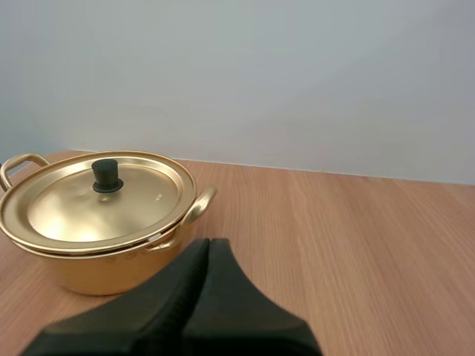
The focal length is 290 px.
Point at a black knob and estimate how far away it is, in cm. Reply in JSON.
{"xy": [107, 182], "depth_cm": 26.3}
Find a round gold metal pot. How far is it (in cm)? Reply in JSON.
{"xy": [102, 237], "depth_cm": 22.0}
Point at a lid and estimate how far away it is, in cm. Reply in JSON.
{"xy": [99, 202], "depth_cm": 25.1}
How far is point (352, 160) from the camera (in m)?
0.493
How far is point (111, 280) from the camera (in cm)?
24.0
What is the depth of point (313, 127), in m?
0.467
